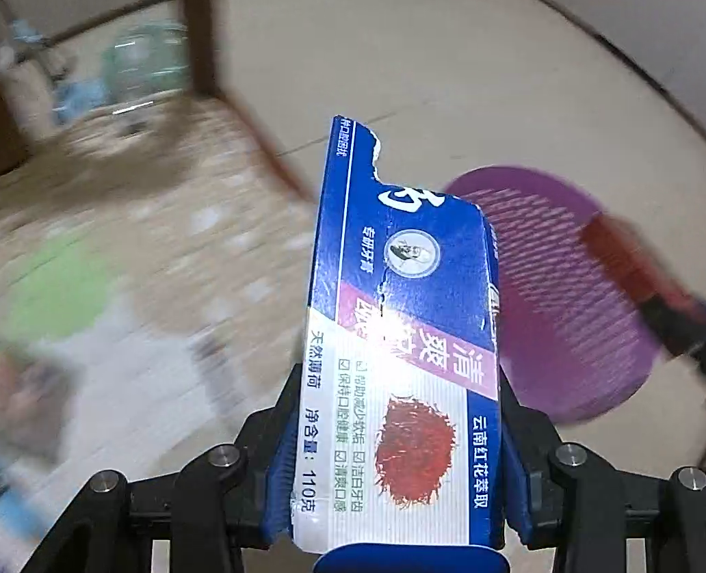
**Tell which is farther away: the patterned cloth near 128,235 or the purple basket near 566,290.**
purple basket

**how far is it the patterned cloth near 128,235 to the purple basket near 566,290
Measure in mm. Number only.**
393

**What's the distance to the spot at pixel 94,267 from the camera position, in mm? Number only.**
229

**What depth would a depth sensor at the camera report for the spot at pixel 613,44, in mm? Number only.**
1372

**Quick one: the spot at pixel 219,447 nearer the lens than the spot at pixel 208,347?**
yes

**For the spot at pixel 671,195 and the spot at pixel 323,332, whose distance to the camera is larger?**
spot at pixel 671,195

